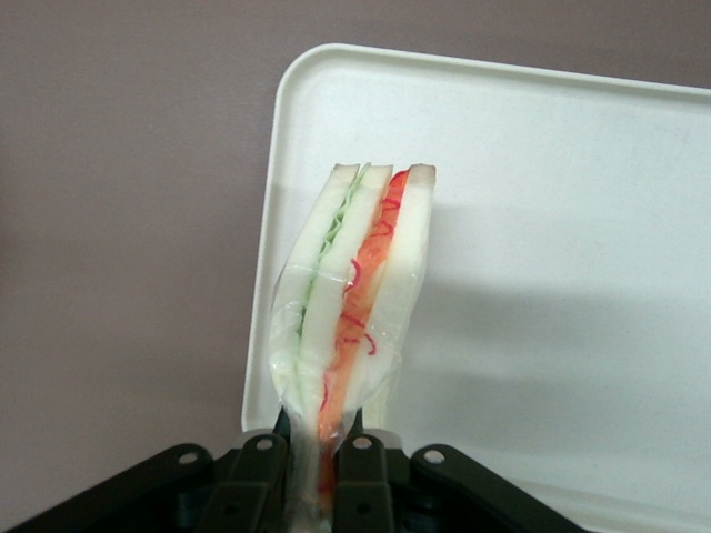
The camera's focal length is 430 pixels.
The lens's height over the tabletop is 26.6 cm.
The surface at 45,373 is 0.0 cm above the tabletop.
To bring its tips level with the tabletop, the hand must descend 11.4 cm.
